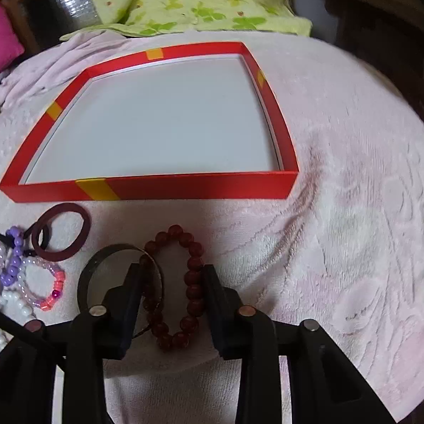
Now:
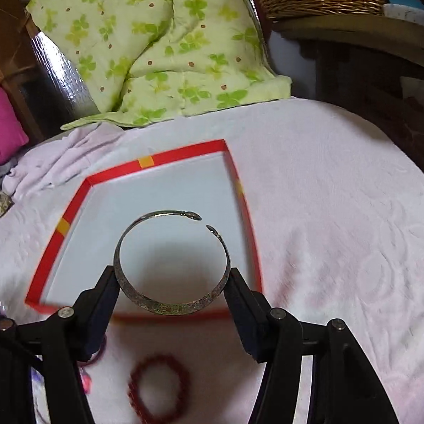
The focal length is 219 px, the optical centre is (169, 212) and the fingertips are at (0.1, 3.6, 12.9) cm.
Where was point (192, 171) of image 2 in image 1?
[207, 66]
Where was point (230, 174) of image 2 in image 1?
[249, 70]
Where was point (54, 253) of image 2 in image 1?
[41, 136]
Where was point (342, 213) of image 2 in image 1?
[361, 133]
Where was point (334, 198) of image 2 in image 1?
[354, 119]
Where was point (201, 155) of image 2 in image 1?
[217, 54]
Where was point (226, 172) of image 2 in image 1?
[244, 69]
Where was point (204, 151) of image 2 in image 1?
[220, 51]
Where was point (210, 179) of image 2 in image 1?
[227, 74]
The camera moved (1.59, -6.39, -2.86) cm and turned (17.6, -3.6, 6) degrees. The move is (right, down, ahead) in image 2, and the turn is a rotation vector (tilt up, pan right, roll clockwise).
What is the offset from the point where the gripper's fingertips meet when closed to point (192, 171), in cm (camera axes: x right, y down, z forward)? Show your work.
Same point in image 1: (207, 66)
Lens distortion: too large to triangulate
Estimated depth ~ 33.4 cm
Right of the camera ~ 3.6 cm
Down from the camera ~ -6.4 cm
Offset = (right, down, depth) - fingertips = (3.6, -6.4, 33.4) - (0.1, 3.6, 12.9) = (3.5, -10.0, 20.5) cm
Would closing now pinch that exact spot? no
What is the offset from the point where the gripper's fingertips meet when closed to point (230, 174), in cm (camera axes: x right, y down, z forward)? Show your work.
Same point in image 1: (249, 70)
Lens distortion: too large to triangulate
Estimated depth ~ 30.1 cm
Right of the camera ~ 8.8 cm
Down from the camera ~ -5.4 cm
Offset = (right, down, depth) - fingertips = (8.8, -5.4, 30.1) - (0.1, 3.6, 12.9) = (8.7, -9.0, 17.2) cm
Would closing now pinch that exact spot? no
